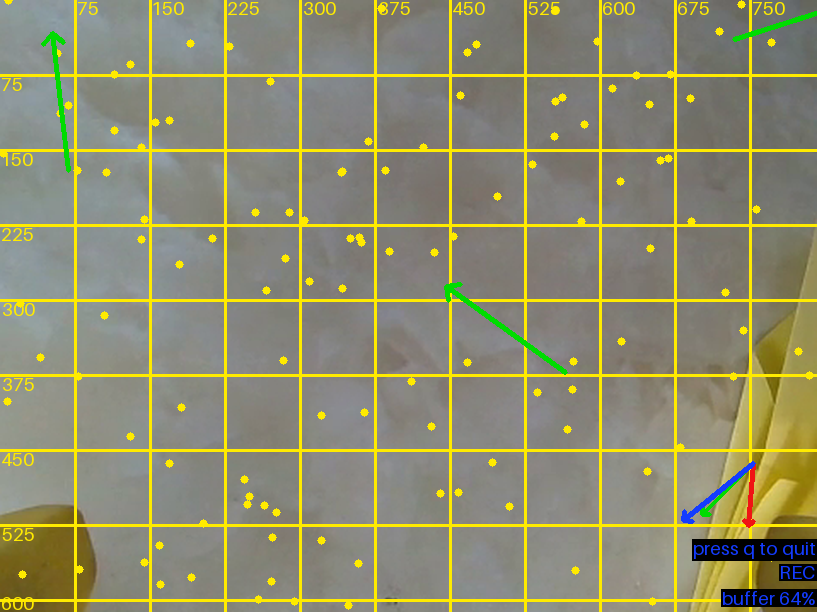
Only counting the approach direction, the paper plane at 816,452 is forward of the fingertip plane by 0.15 m.
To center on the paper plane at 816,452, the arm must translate right.
